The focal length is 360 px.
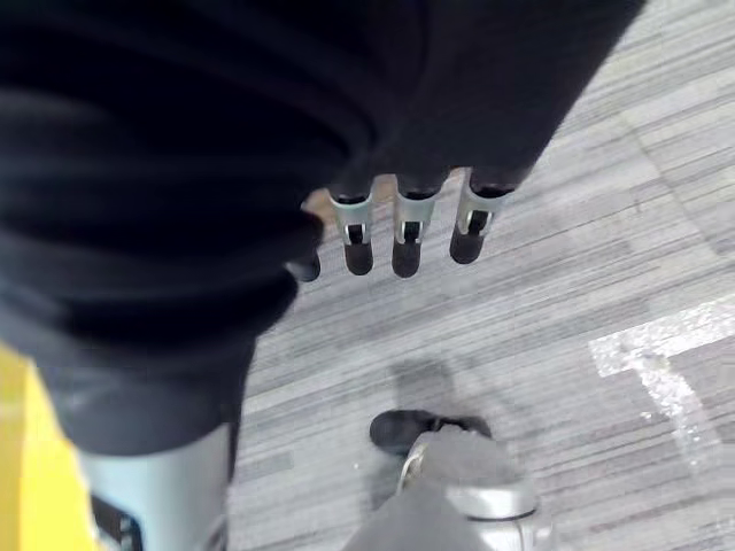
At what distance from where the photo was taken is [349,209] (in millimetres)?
168

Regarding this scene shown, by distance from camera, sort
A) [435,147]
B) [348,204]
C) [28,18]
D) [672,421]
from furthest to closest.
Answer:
[672,421] > [348,204] > [435,147] > [28,18]

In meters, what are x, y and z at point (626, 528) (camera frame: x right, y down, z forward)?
(0.357, 0.302, 0.466)

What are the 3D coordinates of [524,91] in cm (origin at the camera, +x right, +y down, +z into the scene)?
(3.9, -4.5, 8.0)

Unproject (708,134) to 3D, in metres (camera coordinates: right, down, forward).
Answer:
(0.591, -0.263, 0.589)

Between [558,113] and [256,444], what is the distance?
2.036 ft

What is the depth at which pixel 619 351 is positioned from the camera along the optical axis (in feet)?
1.714

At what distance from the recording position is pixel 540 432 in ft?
1.686

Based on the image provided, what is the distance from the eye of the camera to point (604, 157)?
615mm

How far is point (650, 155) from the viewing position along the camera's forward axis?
600 mm

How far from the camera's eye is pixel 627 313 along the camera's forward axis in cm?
53.4

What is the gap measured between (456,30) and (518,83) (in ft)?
0.075

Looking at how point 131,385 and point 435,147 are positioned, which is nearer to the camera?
point 131,385

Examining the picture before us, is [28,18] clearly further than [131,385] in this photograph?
No

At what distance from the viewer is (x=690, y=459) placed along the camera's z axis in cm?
47.1

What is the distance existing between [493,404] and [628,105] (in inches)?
22.72

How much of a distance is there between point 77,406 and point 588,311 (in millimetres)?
631

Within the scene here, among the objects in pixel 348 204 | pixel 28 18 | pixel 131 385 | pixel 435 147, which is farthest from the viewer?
pixel 348 204

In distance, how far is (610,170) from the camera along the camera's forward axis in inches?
23.83

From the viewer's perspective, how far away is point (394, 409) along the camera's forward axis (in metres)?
0.566

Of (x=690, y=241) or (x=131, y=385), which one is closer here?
(x=131, y=385)

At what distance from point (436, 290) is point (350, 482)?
1.076 feet

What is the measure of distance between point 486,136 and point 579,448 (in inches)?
21.77
